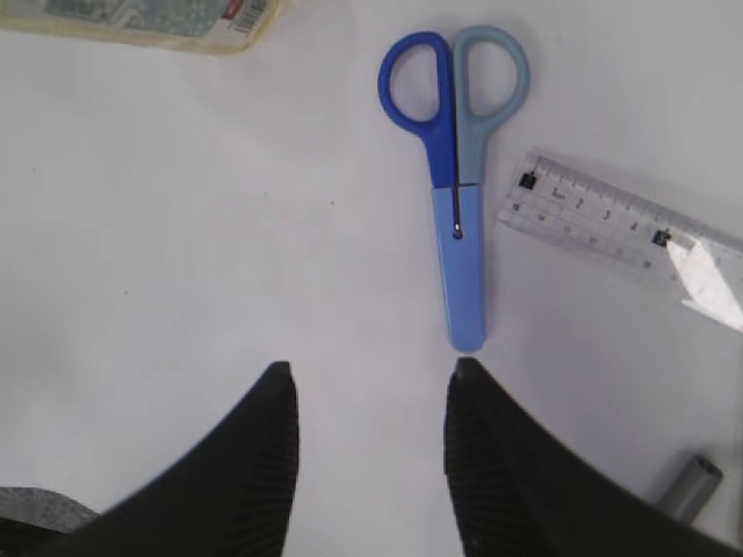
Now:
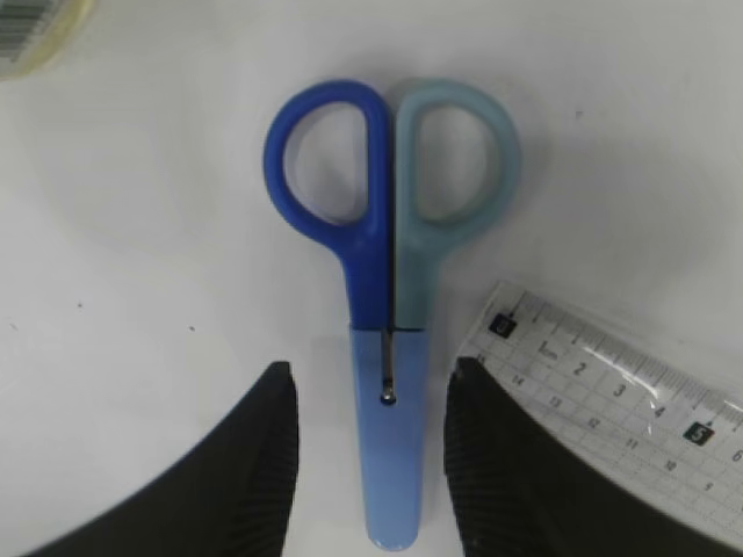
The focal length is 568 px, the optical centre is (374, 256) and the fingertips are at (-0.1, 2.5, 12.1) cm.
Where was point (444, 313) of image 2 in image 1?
[490, 178]
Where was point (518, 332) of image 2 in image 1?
[538, 184]
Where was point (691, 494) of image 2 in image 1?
[662, 285]
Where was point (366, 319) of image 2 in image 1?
[441, 180]
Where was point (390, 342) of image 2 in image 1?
[457, 195]
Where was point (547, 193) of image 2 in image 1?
[548, 88]
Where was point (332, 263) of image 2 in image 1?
[419, 146]
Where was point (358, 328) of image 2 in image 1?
[436, 187]
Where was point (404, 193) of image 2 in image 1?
[461, 96]
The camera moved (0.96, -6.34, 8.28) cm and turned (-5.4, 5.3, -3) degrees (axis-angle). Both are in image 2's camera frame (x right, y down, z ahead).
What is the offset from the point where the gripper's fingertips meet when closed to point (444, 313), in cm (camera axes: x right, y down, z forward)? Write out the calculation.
In image 1: (490, 178)
Lens distortion: small
Corrected for the turn = (490, 178) rotated by (5.4, -5.3, 3) degrees = (443, 129)
Parallax in y = 129 - 313 = -184 px
Pixels from centre = 129 - 256 = -127 px
Depth = (focal length × move down - pixels from centre × move ahead) / parallax = (568 × (-6.34) - (-127) × 8.28) / (-184) = (-3601.12 - (-1051.56)) / (-184) = -2549.56 / (-184) = 13.9 cm
Right of the camera = (x - centre x) × depth / focal length = (444 - 374) × 13.9 / 568 = 1.7 cm
Down from the camera = (y - centre y) × depth / focal length = (313 - 256) × 13.9 / 568 = 1.4 cm
From the fingertips = (right, down, depth) - fingertips = (1.7, 1.4, 13.9) - (-0.1, 2.5, 12.1) = (1.8, -1.1, 1.8) cm
If I closed now, would that point be between the fingertips? no
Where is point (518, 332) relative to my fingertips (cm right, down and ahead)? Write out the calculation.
In image 1: (538, 184)
Lens distortion: small
Corrected for the turn = (538, 184) rotated by (5.4, -5.3, 3) degrees = (489, 138)
Parallax in y = 138 - 332 = -194 px
Pixels from centre = 138 - 256 = -118 px
Depth = (focal length × move down - pixels from centre × move ahead) / parallax = (568 × (-6.34) - (-118) × 8.28) / (-194) = (-3601.12 - (-977.04)) / (-194) = -2624.08 / (-194) = 13.5 cm
Right of the camera = (x - centre x) × depth / focal length = (518 - 374) × 13.5 / 568 = 3.4 cm
Down from the camera = (y - centre y) × depth / focal length = (332 - 256) × 13.5 / 568 = 1.8 cm
From the fingertips = (right, down, depth) - fingertips = (3.4, 1.8, 13.5) - (-0.1, 2.5, 12.1) = (3.5, -0.7, 1.4) cm
If I closed now, would that point be between the fingertips? maybe
